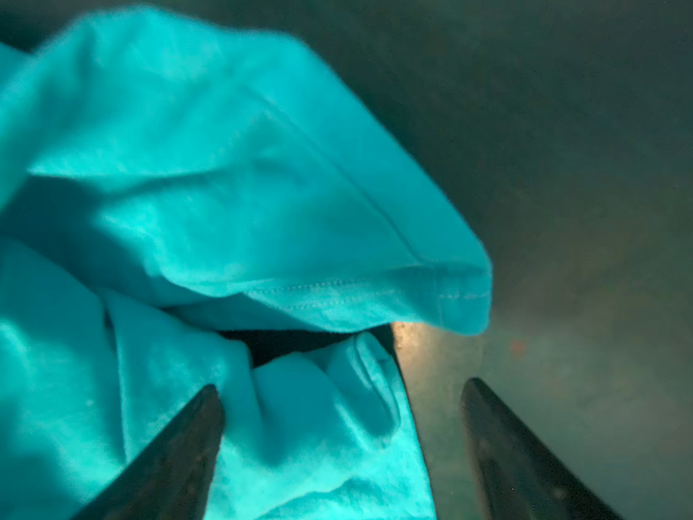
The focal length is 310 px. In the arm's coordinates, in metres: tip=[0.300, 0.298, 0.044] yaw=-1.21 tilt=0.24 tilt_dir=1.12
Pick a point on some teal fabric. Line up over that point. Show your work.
Teal fabric: pixel (155, 186)
Where the gripper would land: (339, 357)
Gap right in the image ≈ -0.059 m
Gap up in the image ≈ 0.059 m
Image right, in the arm's axes = (cos(yaw), sin(yaw)) = (cos(-1.21), sin(-1.21)) = (0.353, -0.936)
Image up, in the arm's axes = (-sin(yaw), cos(yaw)) = (0.936, 0.353)
Move = gap right × image right + gap up × image up = -0.059 × (0.353, -0.936) + 0.059 × (0.936, 0.353) = (0.034, 0.076) m
Goal = tip + move = (0.300, 0.298) + (0.034, 0.076) = (0.334, 0.374) m
Distance to move = √(0.034² + 0.076²) = 0.083 m
Lined up before moving (within 0.02 m)? 0.083 ≥ 0.02, so no
